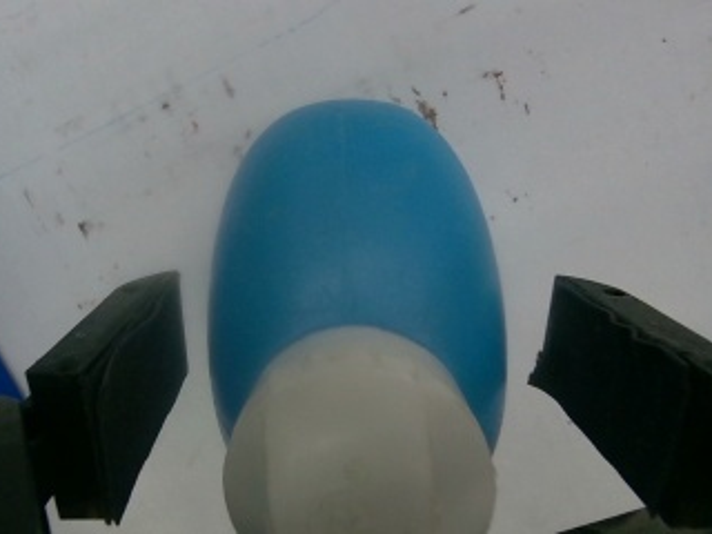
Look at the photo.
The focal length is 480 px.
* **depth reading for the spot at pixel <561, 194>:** 9.3 inches.
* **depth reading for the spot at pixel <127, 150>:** 8.9 inches.
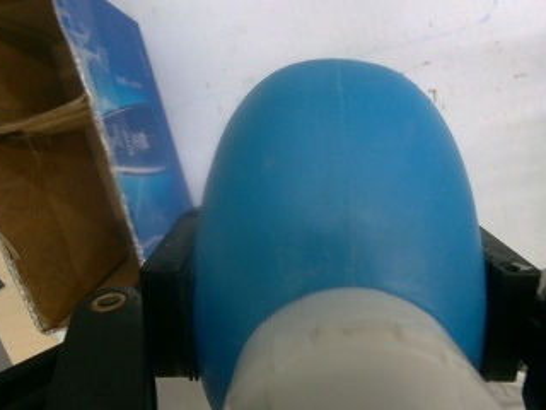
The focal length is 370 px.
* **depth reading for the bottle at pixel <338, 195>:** 2.8 inches.
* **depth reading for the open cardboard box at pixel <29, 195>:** 12.0 inches.
